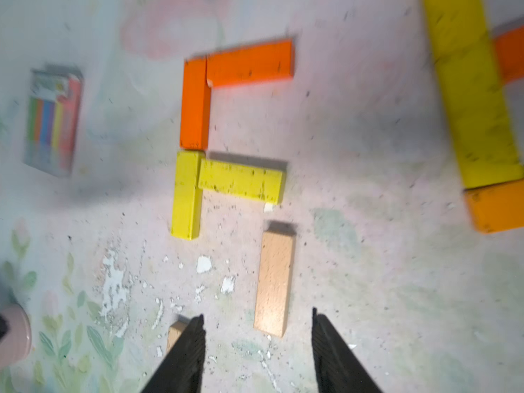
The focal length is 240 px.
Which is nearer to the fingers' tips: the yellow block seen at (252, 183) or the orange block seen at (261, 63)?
the yellow block

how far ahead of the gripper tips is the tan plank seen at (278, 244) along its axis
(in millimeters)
around 113 mm

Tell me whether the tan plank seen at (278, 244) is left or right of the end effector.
right

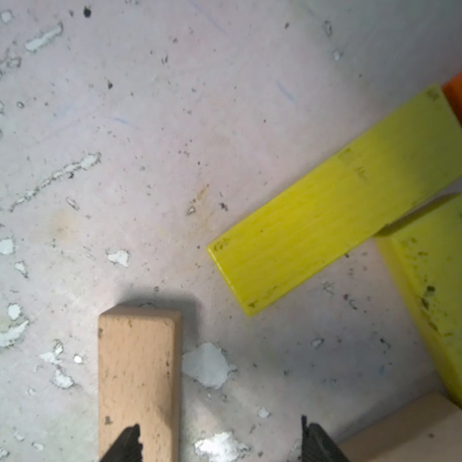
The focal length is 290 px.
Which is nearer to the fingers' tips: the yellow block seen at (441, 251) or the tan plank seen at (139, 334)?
the tan plank

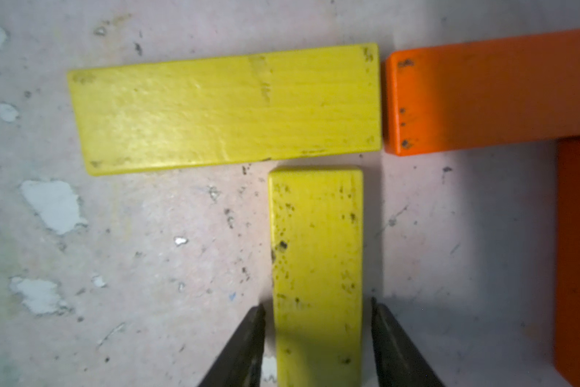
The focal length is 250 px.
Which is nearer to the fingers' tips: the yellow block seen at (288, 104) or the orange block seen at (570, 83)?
the yellow block

